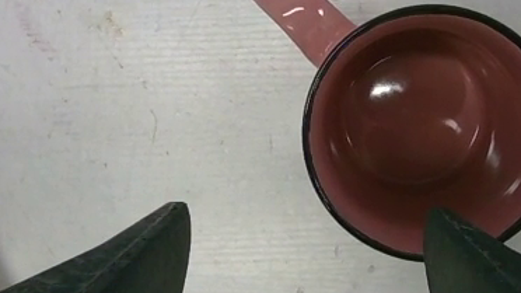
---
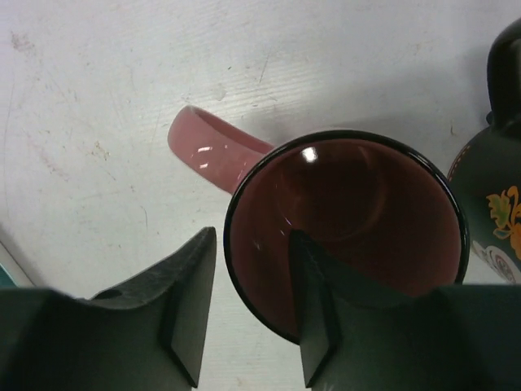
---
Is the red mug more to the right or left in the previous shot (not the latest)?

right

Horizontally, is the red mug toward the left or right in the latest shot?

right

